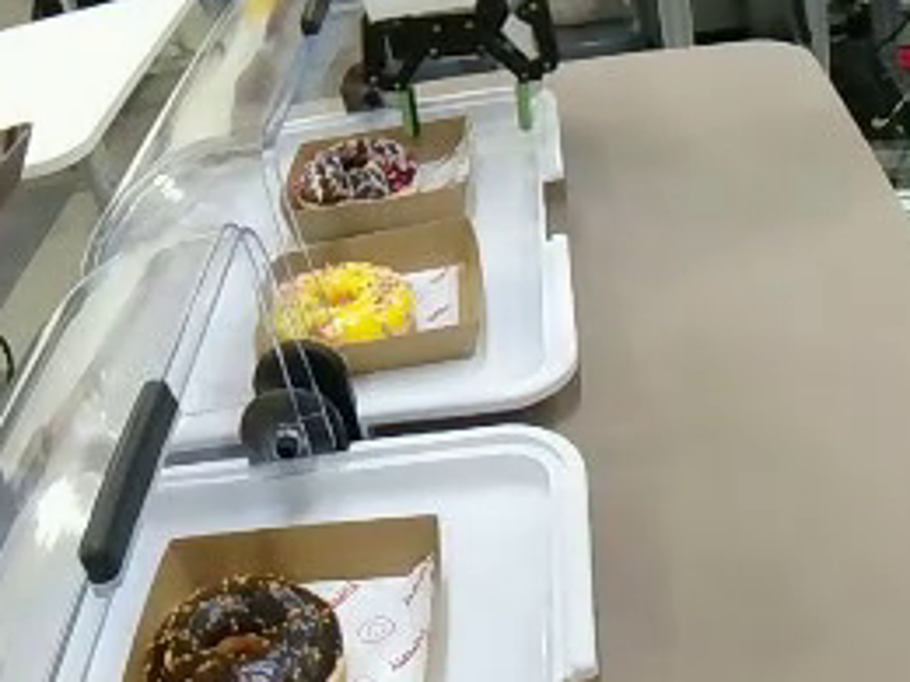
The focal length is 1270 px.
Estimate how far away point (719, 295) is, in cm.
78.8
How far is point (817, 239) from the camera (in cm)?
82.0
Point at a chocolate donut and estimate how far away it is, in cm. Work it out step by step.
Position in the image: (243, 659)
Edges: (148, 655), (341, 655)
Span in pixels = 341 - 148 = 193 px
Real span ≈ 9.2 cm
Distance from the camera = focal length · real span / span in pixels = 1270 · 9.2 / 193 = 60.5 cm
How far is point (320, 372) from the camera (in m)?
0.677
